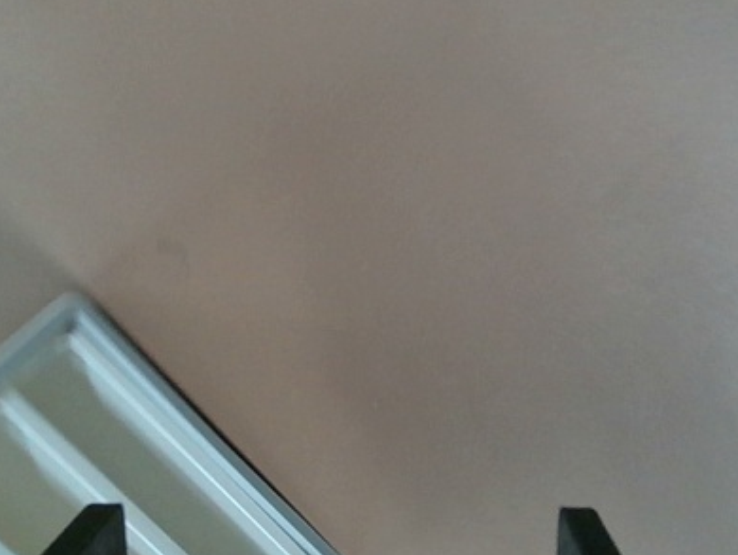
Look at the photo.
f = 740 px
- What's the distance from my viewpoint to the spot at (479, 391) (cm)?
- About 43.2 cm.
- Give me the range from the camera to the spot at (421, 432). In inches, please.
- It's roughly 18.1 in from the lens.
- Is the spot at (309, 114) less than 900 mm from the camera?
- Yes
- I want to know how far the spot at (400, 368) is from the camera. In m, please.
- About 0.440 m.
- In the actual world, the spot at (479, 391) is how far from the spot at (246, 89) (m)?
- About 0.215 m apart.
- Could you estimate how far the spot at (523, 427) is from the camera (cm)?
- Maybe 43.5 cm.
